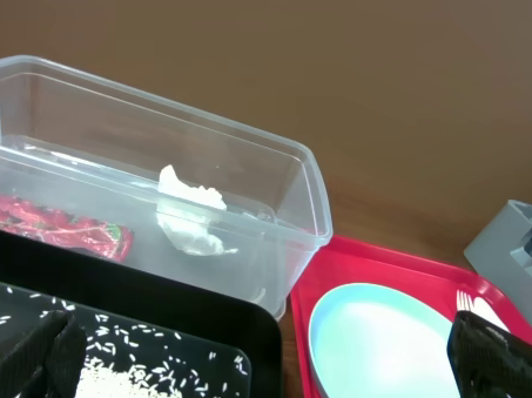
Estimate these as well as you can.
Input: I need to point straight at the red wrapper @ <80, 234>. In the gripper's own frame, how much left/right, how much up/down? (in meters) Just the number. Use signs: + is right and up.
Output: (-0.158, -0.098)
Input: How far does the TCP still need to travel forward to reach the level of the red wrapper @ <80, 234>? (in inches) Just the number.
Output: 8.0
